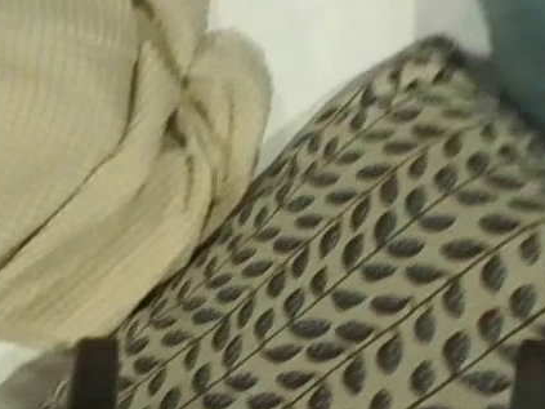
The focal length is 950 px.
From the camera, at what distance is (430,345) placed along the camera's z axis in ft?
1.472

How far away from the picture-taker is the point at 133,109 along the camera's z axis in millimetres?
582

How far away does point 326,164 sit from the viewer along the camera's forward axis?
1.854 feet

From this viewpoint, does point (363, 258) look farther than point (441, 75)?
No

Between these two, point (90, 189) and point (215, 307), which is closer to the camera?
point (215, 307)

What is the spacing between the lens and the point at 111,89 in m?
0.574

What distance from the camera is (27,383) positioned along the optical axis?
26.08 inches

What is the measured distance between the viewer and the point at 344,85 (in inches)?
24.86

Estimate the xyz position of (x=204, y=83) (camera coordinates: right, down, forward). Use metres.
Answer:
(-0.044, -0.075, 0.601)

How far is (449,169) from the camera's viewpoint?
20.53 inches

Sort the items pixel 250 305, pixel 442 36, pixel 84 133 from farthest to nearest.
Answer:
pixel 442 36 > pixel 84 133 > pixel 250 305

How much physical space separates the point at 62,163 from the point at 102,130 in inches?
1.25

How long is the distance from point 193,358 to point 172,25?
21.1cm

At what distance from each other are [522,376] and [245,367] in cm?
33.1

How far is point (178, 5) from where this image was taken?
0.592 m

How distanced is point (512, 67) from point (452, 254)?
0.165 metres

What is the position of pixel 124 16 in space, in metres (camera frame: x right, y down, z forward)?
(-0.091, -0.114, 0.580)

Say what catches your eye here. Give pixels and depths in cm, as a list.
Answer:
- whole cloth (25, 134): 57.2 cm
